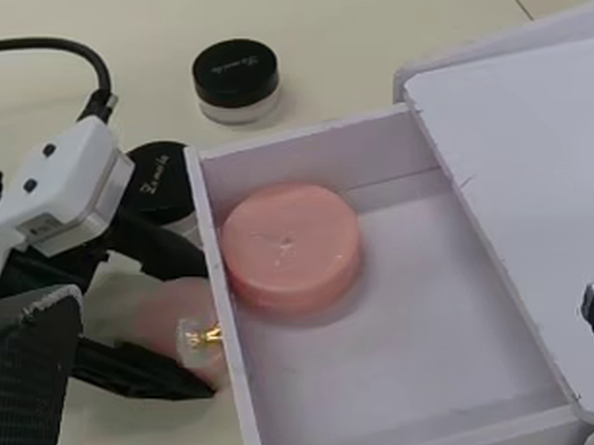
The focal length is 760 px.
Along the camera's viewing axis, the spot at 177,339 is 36 cm out.
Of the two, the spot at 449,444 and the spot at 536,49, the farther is the spot at 536,49.
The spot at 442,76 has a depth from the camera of 31 cm.
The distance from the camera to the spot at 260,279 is 28 cm.
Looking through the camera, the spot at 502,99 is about 30 cm away.
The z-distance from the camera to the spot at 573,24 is 31 cm.
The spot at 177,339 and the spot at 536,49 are 20 cm apart.
